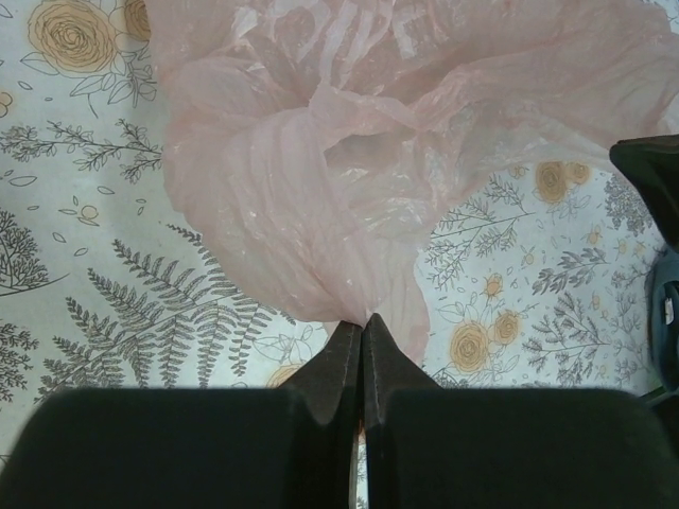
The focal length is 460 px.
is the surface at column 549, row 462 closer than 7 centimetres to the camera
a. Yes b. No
a
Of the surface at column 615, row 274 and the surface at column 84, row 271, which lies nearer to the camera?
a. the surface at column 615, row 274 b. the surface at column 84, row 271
b
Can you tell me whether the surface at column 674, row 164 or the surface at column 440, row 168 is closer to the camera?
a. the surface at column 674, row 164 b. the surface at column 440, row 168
a
